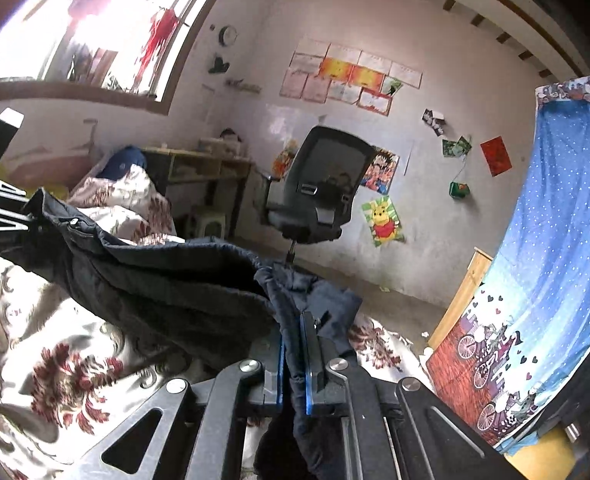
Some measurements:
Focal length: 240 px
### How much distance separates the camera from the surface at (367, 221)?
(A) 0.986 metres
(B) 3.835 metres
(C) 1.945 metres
(C) 1.945 metres

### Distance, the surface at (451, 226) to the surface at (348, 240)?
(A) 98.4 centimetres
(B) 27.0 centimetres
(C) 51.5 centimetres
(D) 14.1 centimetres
(A) 98.4 centimetres

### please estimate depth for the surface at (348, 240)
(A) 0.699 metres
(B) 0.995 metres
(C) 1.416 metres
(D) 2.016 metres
(D) 2.016 metres

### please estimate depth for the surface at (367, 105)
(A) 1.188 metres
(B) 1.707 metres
(B) 1.707 metres

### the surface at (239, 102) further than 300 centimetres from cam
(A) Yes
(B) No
(B) No

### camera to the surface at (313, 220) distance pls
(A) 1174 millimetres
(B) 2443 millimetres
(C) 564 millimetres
(A) 1174 millimetres

